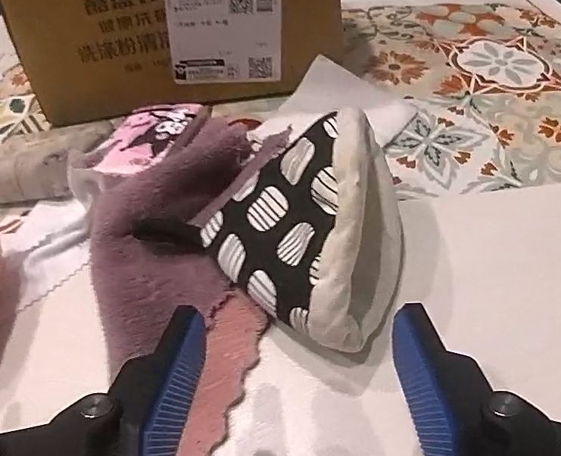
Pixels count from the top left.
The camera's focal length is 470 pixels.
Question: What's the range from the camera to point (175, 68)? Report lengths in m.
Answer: 0.30

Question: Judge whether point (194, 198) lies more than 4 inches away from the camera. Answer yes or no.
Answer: Yes.

